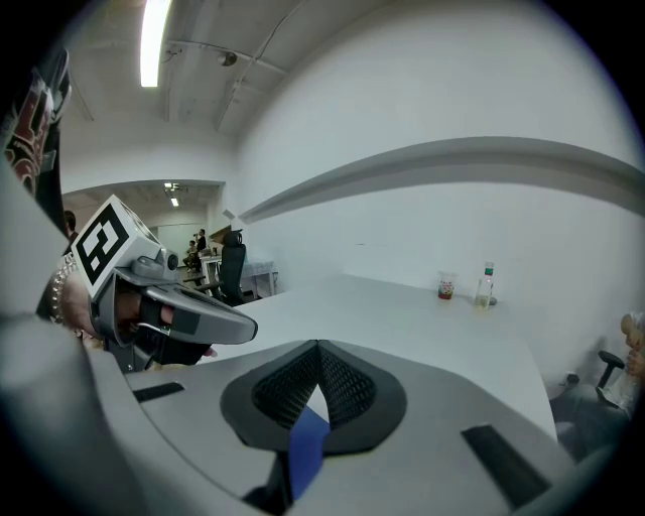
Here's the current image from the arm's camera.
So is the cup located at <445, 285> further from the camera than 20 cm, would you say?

yep

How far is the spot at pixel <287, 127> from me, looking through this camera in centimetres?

117.1 cm

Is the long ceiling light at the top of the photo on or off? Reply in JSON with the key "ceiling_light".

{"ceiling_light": "on"}

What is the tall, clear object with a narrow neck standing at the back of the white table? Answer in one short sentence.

It is a bottle.

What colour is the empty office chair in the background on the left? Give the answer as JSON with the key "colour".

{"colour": "black"}

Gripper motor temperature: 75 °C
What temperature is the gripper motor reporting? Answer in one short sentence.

The gripper motor is reporting 75 °C.

